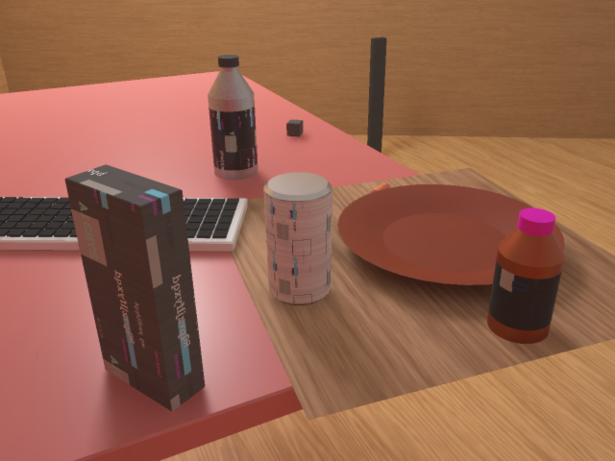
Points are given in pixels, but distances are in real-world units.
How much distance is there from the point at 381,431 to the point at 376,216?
1.047m

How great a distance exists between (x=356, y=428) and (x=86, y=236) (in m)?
1.346

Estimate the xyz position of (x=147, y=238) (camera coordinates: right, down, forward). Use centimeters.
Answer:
(-10.8, 0.6, 40.3)

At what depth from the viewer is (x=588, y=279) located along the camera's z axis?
2.101ft

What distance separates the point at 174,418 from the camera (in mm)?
466

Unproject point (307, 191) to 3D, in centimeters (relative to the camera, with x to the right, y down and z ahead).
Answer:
(0.0, -3.6, 55.5)

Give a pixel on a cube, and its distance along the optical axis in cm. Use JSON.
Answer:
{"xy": [294, 128], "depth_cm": 108.7}

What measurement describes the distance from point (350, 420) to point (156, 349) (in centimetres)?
132.3

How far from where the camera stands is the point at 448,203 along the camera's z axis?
2.616 ft

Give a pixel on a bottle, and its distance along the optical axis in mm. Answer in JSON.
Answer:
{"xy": [526, 279], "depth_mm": 513}

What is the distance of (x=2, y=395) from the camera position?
49.3 cm

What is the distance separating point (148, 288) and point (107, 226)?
0.176 feet

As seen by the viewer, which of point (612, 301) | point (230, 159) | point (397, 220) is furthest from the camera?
point (230, 159)

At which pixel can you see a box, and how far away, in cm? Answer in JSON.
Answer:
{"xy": [139, 280], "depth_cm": 42.7}

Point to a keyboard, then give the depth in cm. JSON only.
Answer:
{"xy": [51, 224], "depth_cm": 73.9}

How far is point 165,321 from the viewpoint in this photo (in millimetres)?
438

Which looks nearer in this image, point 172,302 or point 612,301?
point 172,302

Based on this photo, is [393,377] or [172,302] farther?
[393,377]

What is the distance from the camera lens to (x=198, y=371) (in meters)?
0.484

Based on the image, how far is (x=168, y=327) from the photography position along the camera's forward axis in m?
0.443

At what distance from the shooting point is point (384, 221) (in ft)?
2.489
